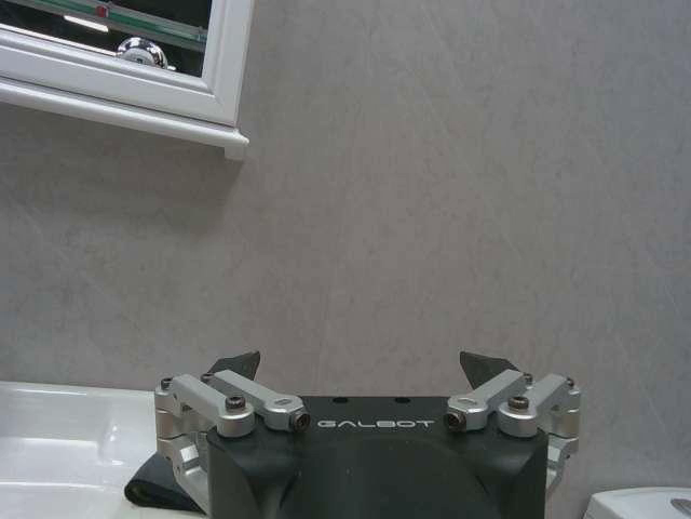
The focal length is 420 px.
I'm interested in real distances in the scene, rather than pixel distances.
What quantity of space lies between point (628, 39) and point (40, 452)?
3.799ft

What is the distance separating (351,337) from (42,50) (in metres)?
0.55

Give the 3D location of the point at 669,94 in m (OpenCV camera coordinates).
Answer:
(0.638, -0.321, 0.789)

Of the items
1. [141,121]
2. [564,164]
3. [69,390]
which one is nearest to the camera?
[141,121]

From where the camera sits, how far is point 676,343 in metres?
0.84

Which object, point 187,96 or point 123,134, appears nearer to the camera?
point 187,96

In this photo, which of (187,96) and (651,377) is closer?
(187,96)

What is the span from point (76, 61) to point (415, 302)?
0.57m

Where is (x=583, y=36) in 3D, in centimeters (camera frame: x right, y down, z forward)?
(44.0, -40.4, 73.7)

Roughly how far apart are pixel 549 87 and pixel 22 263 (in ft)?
2.88

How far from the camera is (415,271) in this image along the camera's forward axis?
704 mm

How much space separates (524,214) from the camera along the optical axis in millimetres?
739

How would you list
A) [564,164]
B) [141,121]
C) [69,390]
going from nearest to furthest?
[141,121] → [69,390] → [564,164]

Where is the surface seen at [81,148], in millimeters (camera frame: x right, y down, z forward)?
(-354, -157, 573)

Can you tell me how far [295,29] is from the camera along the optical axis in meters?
0.62

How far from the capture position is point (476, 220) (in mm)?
720

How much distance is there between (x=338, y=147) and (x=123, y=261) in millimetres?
362

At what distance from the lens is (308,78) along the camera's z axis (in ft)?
2.09

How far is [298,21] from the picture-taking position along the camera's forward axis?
62.4 cm

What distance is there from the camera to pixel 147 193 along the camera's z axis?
0.60m

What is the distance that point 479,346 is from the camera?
29.26 inches

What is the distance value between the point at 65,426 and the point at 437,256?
2.004 ft

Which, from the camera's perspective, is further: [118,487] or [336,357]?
[336,357]
